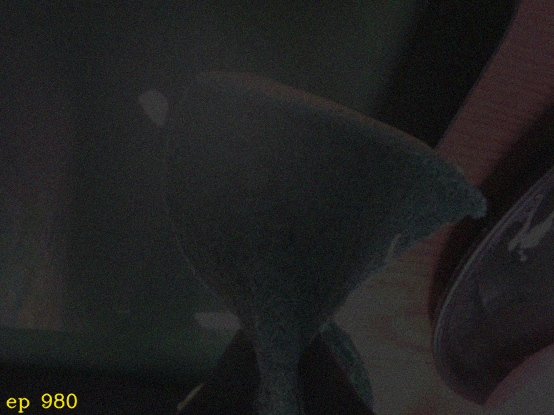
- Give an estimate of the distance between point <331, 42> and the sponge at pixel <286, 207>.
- My estimate is 78mm.
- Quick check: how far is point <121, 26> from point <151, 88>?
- approx 21mm
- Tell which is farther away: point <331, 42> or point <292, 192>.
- Point <331, 42> lies farther out.
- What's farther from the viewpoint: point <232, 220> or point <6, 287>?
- Farther: point <6, 287>
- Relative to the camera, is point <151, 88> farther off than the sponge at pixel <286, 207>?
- Yes
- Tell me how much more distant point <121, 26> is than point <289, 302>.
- by 41mm
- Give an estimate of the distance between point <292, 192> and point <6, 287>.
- The distance is about 177mm.
